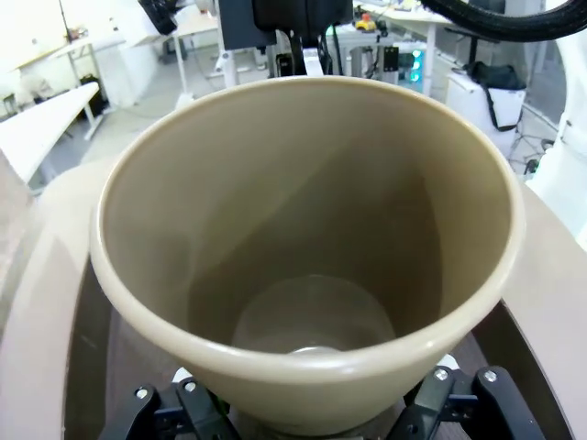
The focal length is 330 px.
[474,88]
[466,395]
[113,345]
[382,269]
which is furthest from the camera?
[474,88]

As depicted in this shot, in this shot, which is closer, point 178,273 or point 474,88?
point 178,273

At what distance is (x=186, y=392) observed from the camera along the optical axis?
0.090 metres

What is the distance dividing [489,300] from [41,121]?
96.3 cm

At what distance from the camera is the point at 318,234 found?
0.140 m

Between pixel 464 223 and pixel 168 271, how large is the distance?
0.300ft

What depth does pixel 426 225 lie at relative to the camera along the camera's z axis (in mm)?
108

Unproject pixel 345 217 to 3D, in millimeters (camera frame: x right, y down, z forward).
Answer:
(21, -3, 134)

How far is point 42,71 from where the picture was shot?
2.454 metres

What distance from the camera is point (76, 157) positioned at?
2.251 meters

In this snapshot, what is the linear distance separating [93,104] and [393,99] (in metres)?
3.566

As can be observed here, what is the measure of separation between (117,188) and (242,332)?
0.088m

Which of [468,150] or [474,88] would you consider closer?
[468,150]

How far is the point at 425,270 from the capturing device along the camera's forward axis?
0.365 ft

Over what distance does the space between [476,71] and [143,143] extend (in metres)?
2.054

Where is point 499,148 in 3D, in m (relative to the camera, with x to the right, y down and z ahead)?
(1.343, -0.506, 1.851)

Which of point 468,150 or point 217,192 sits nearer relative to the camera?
point 468,150

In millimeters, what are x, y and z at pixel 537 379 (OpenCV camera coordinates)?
(146, 92, 146)

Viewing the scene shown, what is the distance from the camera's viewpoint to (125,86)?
2.833m

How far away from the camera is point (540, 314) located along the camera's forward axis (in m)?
0.200

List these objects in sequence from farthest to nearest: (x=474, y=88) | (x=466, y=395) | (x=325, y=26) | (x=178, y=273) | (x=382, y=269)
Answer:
(x=474, y=88), (x=325, y=26), (x=382, y=269), (x=178, y=273), (x=466, y=395)

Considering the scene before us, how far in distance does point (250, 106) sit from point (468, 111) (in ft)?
6.312

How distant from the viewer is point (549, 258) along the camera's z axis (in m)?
0.237
